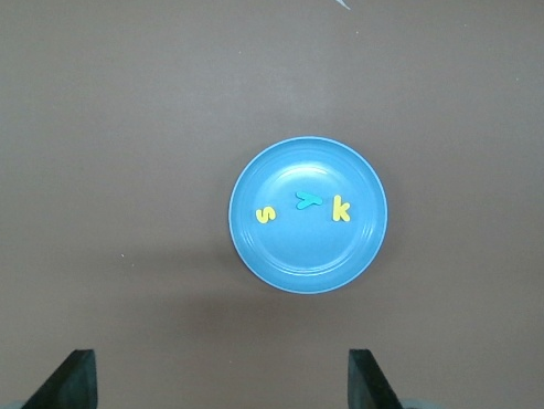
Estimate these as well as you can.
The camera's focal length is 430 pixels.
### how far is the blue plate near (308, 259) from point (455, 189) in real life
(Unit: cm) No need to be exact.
about 21 centimeters

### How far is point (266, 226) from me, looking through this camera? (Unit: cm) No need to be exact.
about 55 centimeters

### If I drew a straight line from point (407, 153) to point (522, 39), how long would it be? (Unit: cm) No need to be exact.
about 20 centimeters

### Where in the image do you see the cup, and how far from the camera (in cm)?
not visible

